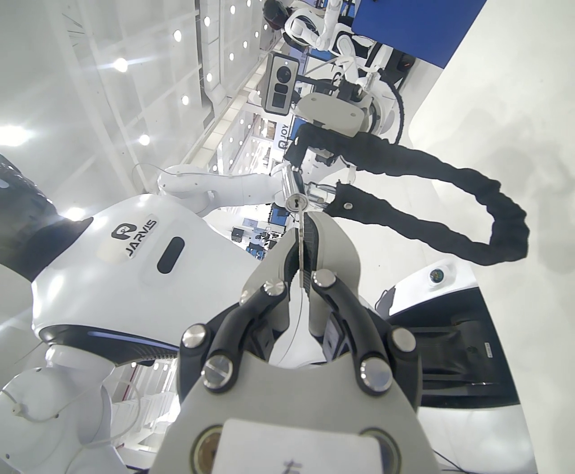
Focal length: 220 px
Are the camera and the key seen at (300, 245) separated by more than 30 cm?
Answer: nope
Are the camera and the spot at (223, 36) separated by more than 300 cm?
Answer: yep
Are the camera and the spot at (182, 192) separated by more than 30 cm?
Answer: yep
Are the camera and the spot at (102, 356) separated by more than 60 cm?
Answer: nope
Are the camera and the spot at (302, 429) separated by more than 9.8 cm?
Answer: nope
